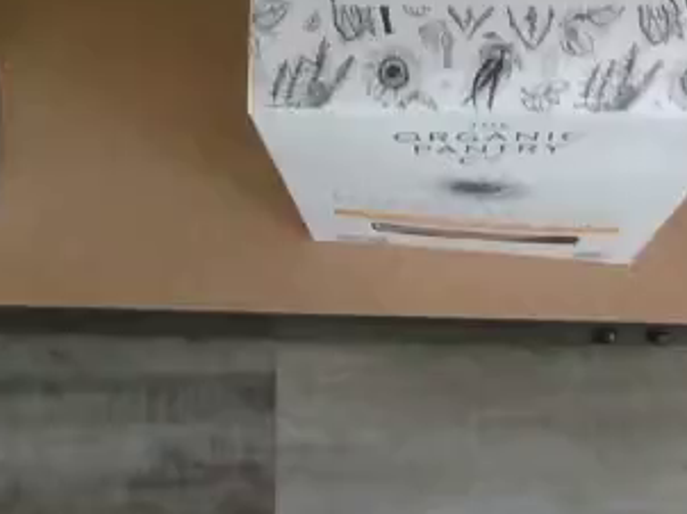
please estimate depth for the spot at (285, 130) -> It's 13.8 in away.
Given the spot at (569, 260) and the spot at (474, 19), return the one closer to the camera. -> The nearer one is the spot at (474, 19).
How far into the scene is the spot at (69, 337), counting from the camera? -> 23.1 in, roughly.
I'd like to know which is nearer the camera: the spot at (351, 205) or the spot at (490, 253). -> That's the spot at (351, 205).
depth of the spot at (462, 203) -> About 16.4 in from the camera.
